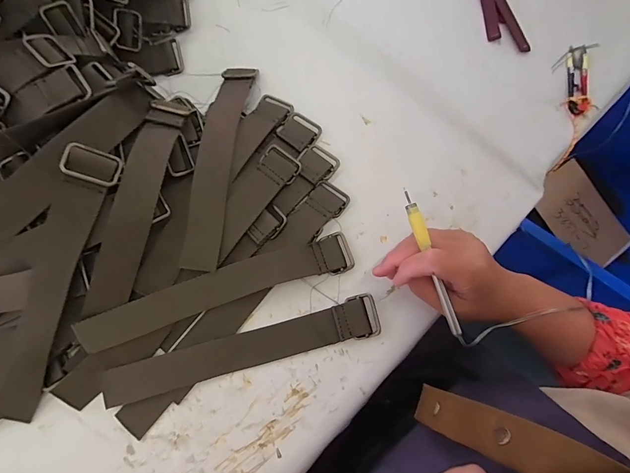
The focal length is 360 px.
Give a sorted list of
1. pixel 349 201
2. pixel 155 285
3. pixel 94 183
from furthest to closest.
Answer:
pixel 349 201 > pixel 155 285 > pixel 94 183

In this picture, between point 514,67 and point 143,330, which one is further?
point 514,67

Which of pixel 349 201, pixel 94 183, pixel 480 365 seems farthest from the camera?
pixel 480 365

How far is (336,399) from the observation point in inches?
13.62

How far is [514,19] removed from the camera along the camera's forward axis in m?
0.458

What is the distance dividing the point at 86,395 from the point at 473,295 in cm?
37.0

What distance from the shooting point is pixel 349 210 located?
407mm

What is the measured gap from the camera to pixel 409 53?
0.448 m

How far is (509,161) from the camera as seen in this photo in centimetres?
41.7

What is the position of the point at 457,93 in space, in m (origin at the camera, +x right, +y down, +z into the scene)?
(0.173, -0.172, 0.436)

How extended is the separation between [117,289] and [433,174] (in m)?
0.352

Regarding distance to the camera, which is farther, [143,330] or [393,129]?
[393,129]

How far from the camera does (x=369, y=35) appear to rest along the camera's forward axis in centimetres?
46.0

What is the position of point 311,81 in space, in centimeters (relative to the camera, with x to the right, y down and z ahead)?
(-0.4, -19.4, 45.7)

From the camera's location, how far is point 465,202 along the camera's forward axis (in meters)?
0.404

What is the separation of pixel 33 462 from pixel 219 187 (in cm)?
30.8

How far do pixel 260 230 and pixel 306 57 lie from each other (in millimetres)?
241

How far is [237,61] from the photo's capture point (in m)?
0.475

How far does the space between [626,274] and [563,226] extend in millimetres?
227

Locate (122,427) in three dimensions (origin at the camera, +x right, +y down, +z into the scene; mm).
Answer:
(-182, 181, 348)

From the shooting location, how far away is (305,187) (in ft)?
1.340

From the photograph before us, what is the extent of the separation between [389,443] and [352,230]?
23.9cm

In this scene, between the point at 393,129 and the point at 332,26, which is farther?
the point at 332,26
